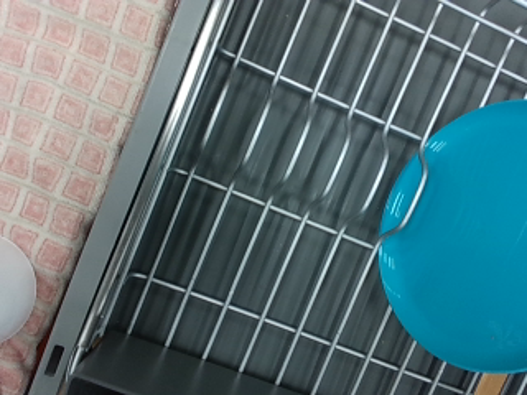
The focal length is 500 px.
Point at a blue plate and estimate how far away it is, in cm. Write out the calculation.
Pixel: (455, 267)
Edge pixels: (452, 124), (452, 362)
Size in the image = 362 - 124 = 238 px
Real size: about 16.7 cm
Depth = focal length * real size / size in the image = 500 * 16.7 / 238 = 35.1 cm
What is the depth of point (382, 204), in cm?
40.8
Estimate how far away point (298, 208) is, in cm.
39.9
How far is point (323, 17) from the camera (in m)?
0.388
